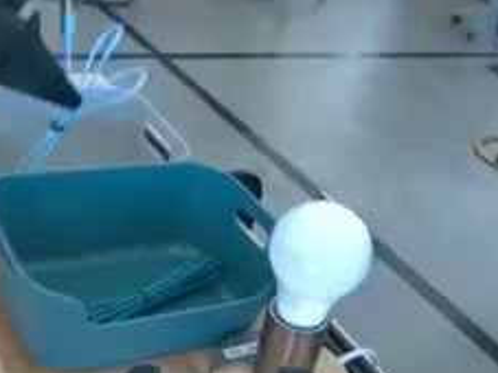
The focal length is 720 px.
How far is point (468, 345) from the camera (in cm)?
207.4
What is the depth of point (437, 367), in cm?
196.3
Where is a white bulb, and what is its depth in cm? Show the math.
Location: (319, 244)
Edge pixels: (273, 265), (367, 265)
Apparent size = 367 − 273 = 94 px
Actual size ≈ 5.2 cm
Depth = focal length × actual size / apparent size = 720 × 5.2 / 94 = 39.8 cm
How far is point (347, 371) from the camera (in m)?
0.506
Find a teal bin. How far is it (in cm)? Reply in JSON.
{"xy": [95, 227], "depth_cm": 56.6}
